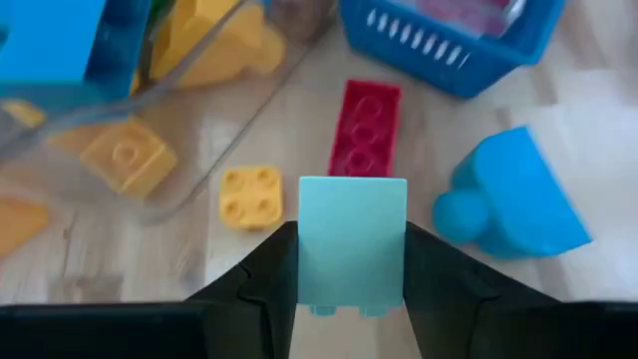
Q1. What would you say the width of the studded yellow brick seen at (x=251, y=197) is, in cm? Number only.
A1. 3.2

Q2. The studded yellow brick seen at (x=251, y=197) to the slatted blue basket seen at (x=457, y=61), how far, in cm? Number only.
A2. 13.0

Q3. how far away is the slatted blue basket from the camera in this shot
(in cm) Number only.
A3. 17.2

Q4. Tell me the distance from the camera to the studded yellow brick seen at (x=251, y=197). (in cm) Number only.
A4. 16.4

